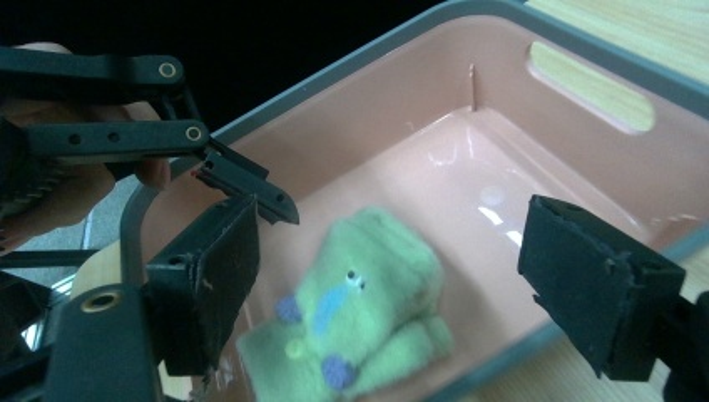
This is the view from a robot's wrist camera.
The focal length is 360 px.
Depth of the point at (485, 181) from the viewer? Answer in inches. 9.9 in
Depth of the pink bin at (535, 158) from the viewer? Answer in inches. 9.8 in
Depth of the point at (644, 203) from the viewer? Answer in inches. 7.7 in
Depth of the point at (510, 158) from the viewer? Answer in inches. 10.0 in
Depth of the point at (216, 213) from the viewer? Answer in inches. 3.3 in
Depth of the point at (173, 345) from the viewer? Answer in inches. 2.6 in
